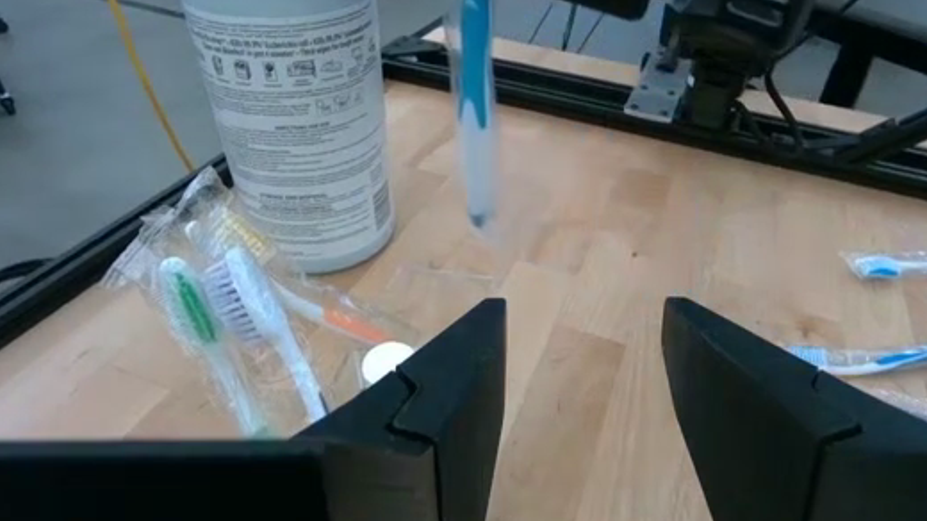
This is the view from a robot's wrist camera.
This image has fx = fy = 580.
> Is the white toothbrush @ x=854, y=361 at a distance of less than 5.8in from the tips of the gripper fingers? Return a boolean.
False
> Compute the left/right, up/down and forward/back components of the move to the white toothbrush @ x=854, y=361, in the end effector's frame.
7.9in to the right, 6.3in down and 8.8in forward
